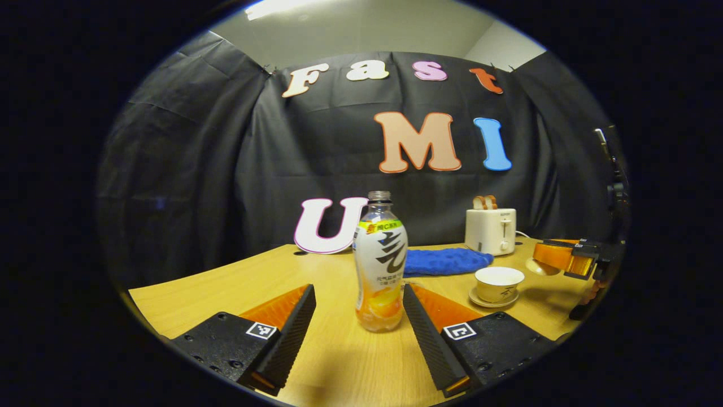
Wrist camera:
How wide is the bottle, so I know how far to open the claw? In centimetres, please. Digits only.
5.5
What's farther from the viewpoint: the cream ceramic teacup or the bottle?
cream ceramic teacup
